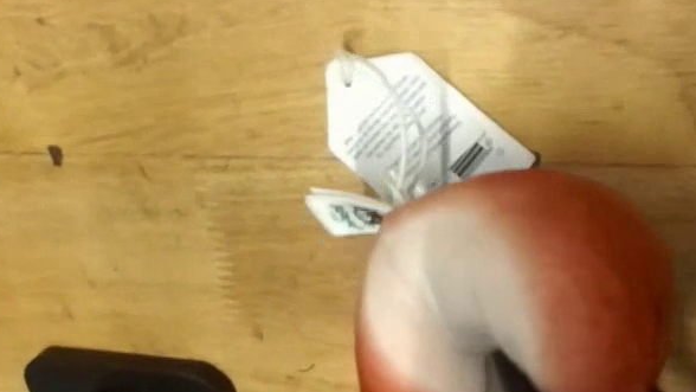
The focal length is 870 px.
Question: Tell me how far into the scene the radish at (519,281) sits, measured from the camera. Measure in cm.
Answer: That's 14.8 cm.

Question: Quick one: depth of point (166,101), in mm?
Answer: It's roughly 239 mm from the lens.

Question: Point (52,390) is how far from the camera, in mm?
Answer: Maybe 294 mm.

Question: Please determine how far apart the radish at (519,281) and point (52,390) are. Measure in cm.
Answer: I'd say 20.1 cm.

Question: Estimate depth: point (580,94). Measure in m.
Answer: 0.198 m, roughly.

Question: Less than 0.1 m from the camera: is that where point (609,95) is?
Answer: Nope

